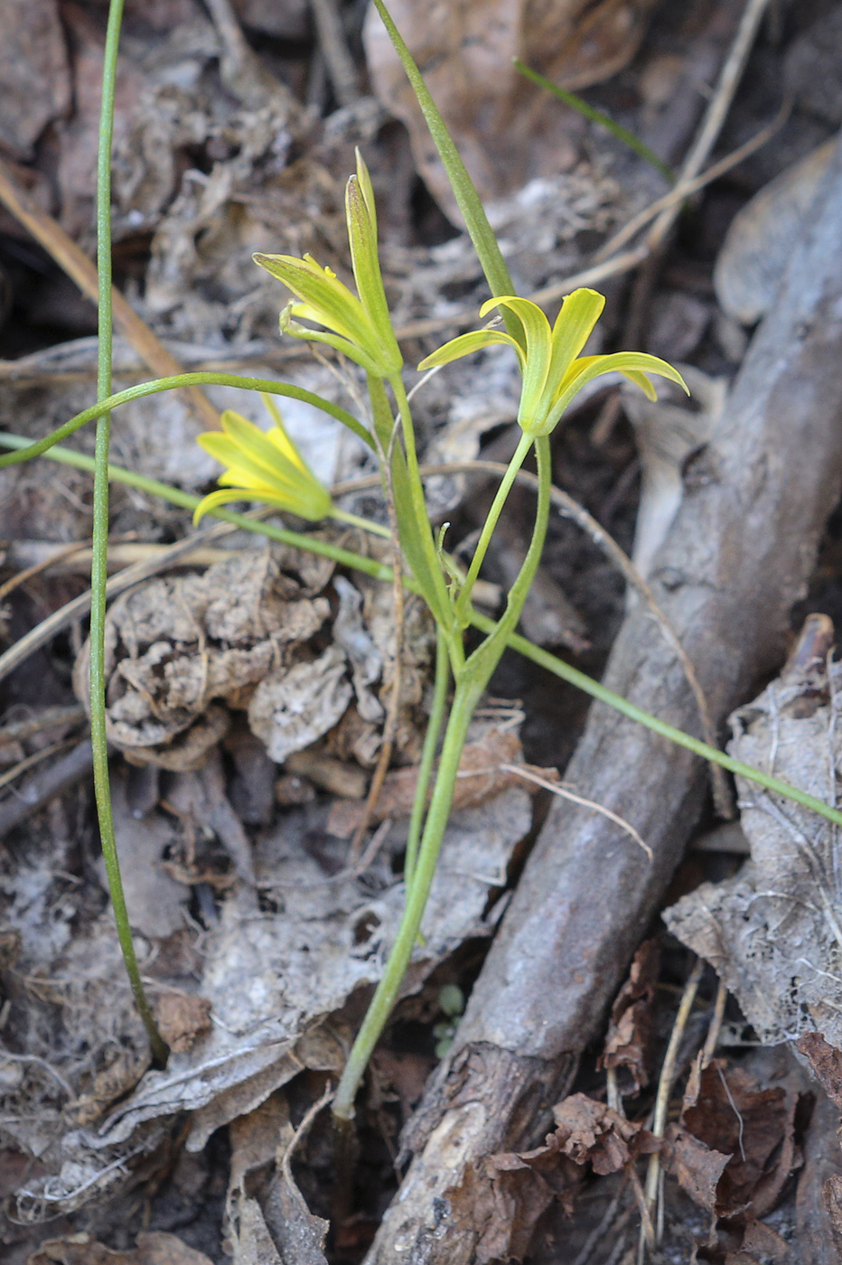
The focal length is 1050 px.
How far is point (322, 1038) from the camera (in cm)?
11.3
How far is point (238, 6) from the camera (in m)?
0.15
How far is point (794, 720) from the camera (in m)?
0.12
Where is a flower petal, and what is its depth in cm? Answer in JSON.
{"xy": [611, 366], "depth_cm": 9.1}
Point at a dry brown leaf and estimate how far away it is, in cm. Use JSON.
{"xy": [467, 782], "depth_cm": 12.2}
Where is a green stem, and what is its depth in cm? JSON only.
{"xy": [444, 801], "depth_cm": 10.5}
